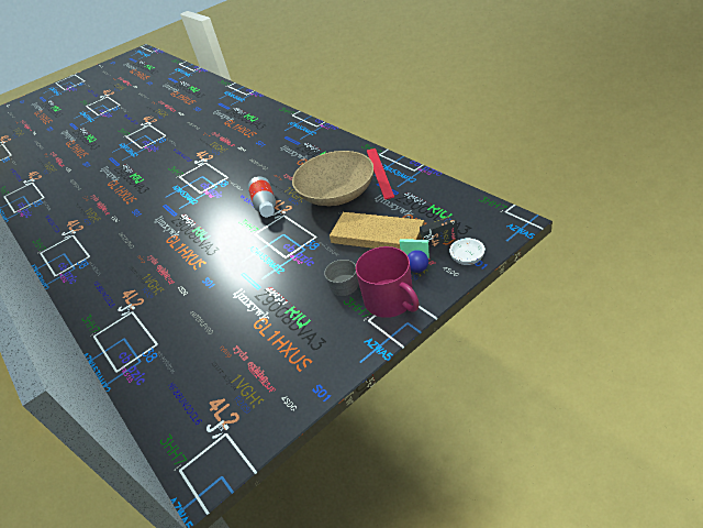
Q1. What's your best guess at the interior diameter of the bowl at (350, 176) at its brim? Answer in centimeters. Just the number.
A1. 17

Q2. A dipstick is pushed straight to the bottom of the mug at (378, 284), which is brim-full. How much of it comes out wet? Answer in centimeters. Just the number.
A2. 8

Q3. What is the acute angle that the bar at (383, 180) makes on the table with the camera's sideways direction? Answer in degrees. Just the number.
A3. 81

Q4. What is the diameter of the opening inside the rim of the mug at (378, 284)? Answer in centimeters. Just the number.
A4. 8

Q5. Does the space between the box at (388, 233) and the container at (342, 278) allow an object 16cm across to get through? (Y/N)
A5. N

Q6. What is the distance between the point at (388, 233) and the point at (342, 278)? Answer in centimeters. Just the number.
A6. 13

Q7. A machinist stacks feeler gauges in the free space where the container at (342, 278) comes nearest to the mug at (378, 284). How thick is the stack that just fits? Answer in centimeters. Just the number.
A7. 2

